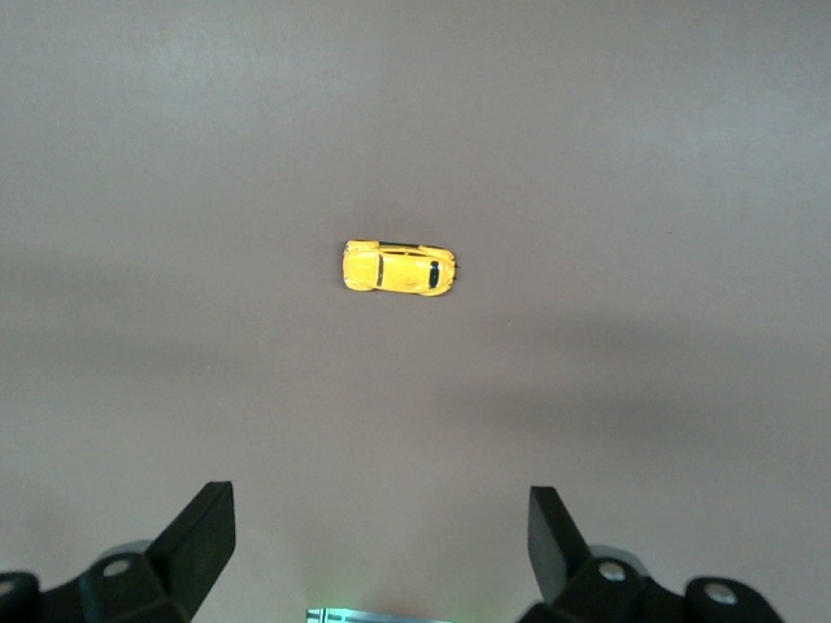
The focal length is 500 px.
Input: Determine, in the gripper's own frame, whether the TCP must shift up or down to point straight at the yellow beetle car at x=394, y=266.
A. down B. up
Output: B
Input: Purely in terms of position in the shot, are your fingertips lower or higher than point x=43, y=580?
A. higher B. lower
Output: A
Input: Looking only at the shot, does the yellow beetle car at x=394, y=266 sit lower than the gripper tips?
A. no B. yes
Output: A
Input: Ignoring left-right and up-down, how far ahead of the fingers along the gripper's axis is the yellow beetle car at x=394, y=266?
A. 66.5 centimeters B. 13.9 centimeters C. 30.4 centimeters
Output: C
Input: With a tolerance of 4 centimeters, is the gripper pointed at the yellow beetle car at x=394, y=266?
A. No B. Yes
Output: A
